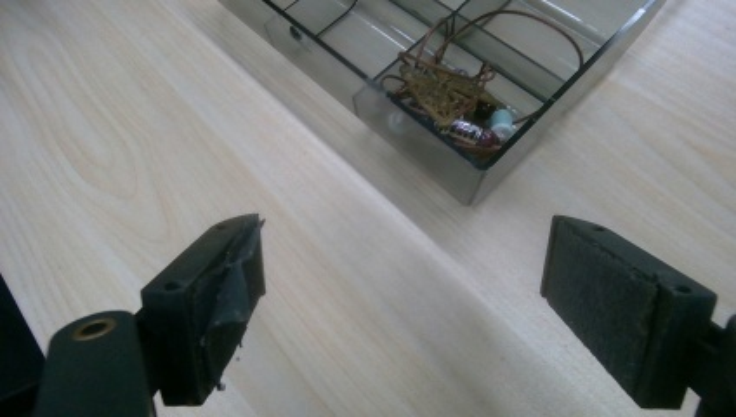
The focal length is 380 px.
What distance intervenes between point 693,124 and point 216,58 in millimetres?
229

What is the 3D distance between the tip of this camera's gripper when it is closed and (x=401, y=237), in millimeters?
43

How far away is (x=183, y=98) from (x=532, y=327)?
0.192 meters

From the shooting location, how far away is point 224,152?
0.584 feet

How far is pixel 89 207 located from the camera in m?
0.174

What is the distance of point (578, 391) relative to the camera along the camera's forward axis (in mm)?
130

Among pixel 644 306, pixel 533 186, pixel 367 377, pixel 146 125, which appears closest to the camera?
pixel 644 306

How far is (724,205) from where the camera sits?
5.85 inches

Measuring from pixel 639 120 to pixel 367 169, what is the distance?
122mm

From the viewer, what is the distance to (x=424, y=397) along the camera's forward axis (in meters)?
0.133

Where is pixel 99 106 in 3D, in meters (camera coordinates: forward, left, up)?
(0.196, 0.140, 0.053)

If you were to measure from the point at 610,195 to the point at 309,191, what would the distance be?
0.412 feet

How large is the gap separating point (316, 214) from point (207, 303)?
9.5 cm

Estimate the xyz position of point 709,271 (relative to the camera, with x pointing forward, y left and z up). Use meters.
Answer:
(0.141, -0.128, -0.024)

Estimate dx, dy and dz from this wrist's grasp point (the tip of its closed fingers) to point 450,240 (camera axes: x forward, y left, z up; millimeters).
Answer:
(40, -25, -7)

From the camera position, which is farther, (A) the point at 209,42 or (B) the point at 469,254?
(A) the point at 209,42

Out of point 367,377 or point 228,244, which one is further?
point 367,377

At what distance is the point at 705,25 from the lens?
18.0cm

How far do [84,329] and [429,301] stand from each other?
0.110 m

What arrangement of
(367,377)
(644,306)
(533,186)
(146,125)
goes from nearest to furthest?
(644,306)
(367,377)
(533,186)
(146,125)

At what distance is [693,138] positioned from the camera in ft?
0.525

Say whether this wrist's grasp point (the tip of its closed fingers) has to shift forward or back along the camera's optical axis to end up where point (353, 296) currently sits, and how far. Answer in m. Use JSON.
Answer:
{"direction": "forward", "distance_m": 0.036}

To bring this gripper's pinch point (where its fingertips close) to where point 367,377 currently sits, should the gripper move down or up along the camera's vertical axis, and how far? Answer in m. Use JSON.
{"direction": "down", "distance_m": 0.055}

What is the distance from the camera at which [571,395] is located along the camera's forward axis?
0.425 ft

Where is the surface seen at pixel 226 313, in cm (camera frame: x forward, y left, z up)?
(7.5, 2.8, -2.1)

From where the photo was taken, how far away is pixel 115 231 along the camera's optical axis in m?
0.168

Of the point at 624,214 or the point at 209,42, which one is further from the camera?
the point at 209,42
